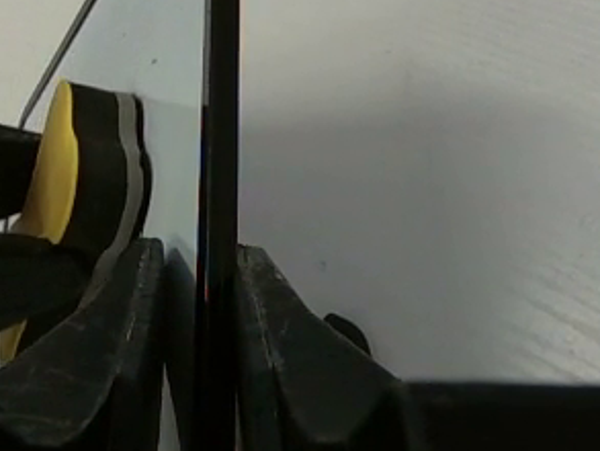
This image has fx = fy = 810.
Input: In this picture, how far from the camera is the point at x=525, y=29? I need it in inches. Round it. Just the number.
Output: 11
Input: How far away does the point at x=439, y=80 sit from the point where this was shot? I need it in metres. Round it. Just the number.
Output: 0.28
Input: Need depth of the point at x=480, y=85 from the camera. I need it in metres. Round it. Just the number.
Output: 0.28
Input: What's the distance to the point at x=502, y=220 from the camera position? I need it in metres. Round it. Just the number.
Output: 0.26
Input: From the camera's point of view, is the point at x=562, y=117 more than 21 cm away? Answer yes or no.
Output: yes
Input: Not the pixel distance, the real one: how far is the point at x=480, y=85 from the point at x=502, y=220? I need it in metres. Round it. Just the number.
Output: 0.05
